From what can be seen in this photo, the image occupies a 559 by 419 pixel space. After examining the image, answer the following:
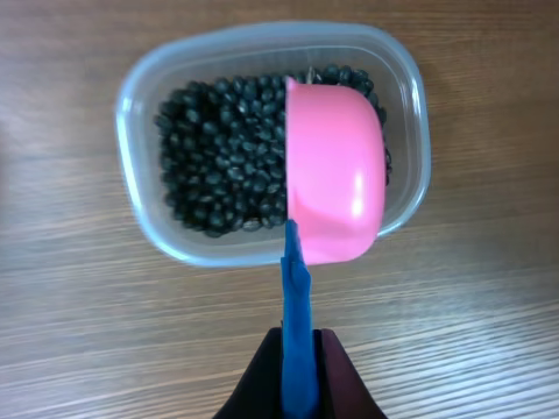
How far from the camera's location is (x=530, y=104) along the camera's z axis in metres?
0.283

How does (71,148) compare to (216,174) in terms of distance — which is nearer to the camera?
(216,174)

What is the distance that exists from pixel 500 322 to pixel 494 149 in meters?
0.144

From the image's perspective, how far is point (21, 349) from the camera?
26.9 centimetres

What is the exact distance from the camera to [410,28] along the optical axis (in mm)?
268

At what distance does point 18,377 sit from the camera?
0.888 feet

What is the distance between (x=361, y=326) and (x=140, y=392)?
6.73 inches

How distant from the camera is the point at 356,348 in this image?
0.293 m

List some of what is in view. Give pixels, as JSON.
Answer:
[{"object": "blue handle", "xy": [297, 304]}]

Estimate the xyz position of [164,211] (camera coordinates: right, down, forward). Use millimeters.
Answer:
(-62, 1, 211)

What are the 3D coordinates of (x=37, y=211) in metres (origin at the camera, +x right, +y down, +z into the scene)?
(-0.160, 0.001, 0.259)

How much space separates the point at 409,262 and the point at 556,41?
0.208 m

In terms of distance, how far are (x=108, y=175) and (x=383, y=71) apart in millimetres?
189

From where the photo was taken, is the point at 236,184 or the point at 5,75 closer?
the point at 236,184

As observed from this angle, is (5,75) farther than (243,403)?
Yes

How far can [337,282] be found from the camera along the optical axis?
0.935 feet

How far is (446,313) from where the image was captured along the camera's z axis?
0.975ft

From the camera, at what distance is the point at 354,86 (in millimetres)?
225
